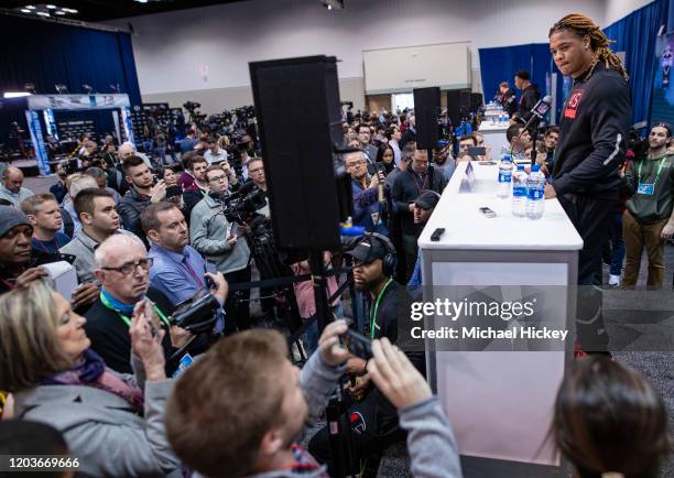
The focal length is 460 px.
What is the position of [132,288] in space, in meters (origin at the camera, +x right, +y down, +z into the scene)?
(-0.80, 0.19, 1.82)

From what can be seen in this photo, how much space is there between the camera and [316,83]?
1.25 m

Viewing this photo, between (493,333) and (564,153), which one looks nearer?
(493,333)

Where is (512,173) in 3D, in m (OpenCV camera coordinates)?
(0.94, -0.35, 2.48)

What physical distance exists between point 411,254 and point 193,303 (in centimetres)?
262

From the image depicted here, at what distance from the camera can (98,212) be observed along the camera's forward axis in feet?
9.11

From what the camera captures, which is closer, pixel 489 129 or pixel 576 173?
pixel 576 173

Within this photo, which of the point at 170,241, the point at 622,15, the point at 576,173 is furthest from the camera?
the point at 622,15

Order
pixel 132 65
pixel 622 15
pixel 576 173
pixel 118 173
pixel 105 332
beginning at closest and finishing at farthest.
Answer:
pixel 105 332 < pixel 576 173 < pixel 118 173 < pixel 622 15 < pixel 132 65

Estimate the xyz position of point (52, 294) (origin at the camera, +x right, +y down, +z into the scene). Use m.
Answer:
(-0.74, 0.15, 1.21)

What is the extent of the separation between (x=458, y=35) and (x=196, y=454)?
643 inches

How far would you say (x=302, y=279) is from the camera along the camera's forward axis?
156 centimetres

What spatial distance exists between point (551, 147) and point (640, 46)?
4.73 meters

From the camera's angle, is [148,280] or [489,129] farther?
[489,129]

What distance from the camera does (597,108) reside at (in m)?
2.06

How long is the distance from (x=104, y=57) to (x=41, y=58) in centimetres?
240

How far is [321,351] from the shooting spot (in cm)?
120

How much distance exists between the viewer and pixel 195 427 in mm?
802

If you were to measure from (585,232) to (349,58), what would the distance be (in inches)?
601

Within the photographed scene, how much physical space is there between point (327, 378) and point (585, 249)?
62.5 inches

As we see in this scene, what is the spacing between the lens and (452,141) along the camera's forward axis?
5754mm

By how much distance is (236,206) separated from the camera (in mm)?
2635

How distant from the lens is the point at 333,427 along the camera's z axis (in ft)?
5.14
